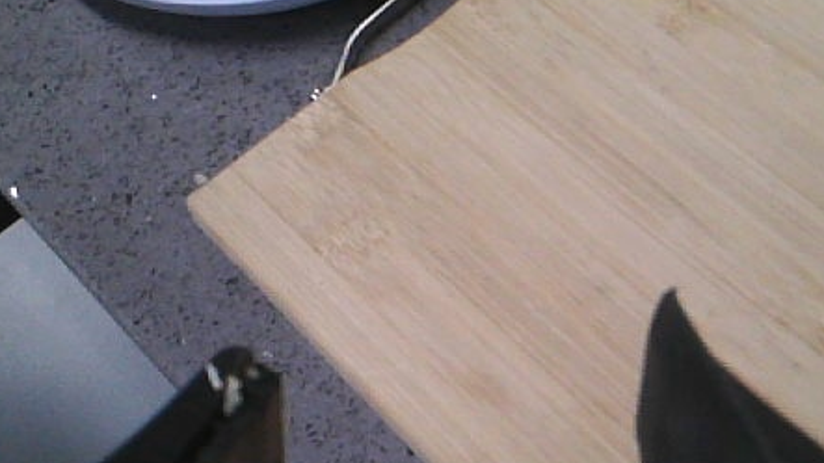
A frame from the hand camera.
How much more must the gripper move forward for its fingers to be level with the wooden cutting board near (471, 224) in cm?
approx. 18.7 centimetres

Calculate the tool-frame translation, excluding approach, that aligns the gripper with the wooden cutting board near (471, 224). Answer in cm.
right 0.8 centimetres, down 6.0 centimetres

